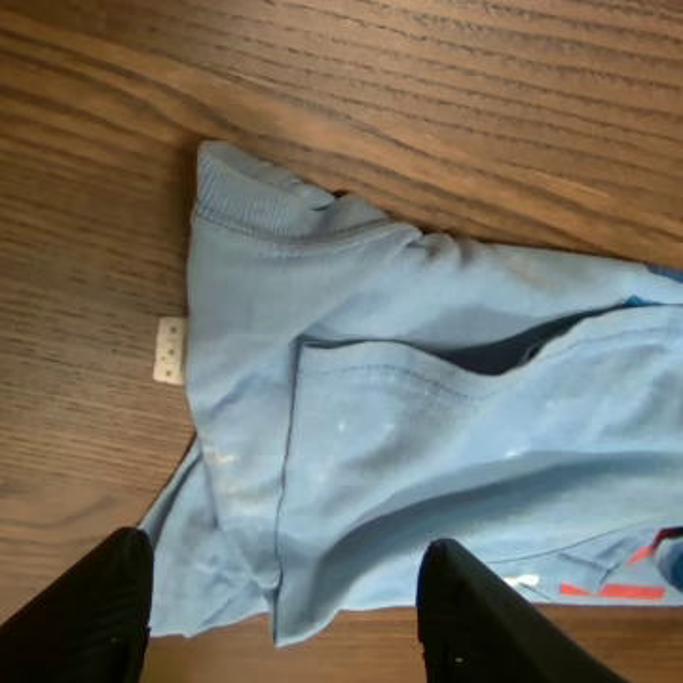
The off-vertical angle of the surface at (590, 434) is 82 degrees.
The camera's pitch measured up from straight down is 31 degrees.
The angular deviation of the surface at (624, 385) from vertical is 76 degrees.
